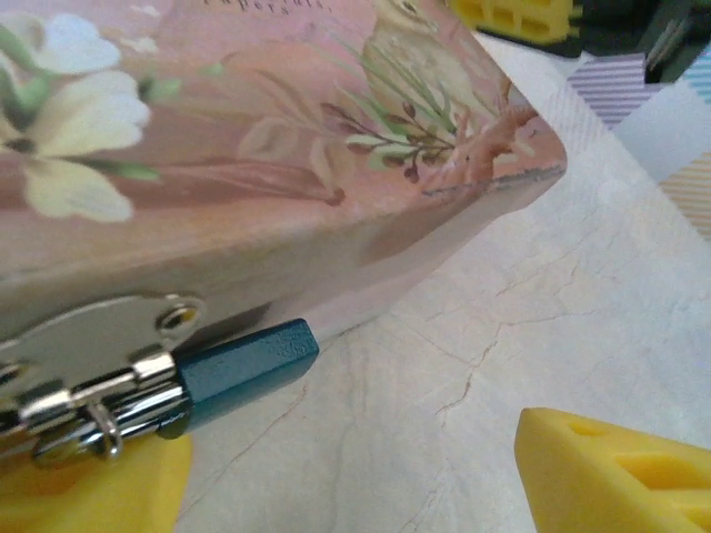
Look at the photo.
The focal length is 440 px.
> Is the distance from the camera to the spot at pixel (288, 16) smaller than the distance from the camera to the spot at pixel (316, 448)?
yes
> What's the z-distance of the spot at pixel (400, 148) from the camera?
77 millimeters
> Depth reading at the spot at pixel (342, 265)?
80 millimeters
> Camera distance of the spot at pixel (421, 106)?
88 millimeters
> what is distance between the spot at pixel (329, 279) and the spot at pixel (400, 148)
27 millimeters
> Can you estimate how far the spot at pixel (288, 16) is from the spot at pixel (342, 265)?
49 millimeters
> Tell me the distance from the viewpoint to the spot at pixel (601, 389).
225 millimeters
